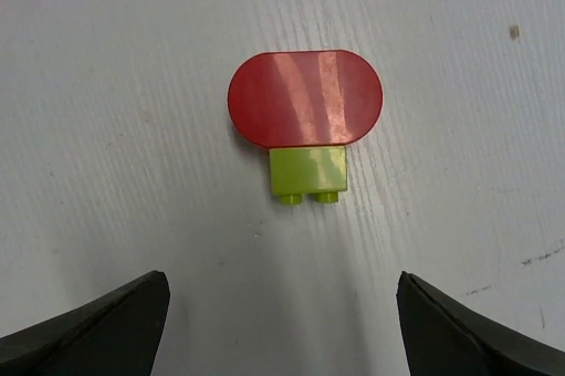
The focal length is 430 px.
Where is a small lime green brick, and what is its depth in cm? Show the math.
Position in the image: (301, 170)
Endpoints: (271, 177), (346, 173)
Apparent span = √((346 - 271)² + (177 - 173)²) = 75 px
Physical span ≈ 3.1 cm
Distance from the camera = focal length · physical span / apparent span = 430 · 3.1 / 75 = 17.8 cm
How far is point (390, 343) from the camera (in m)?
0.221
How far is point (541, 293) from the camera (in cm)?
22.2
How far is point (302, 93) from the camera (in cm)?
17.6
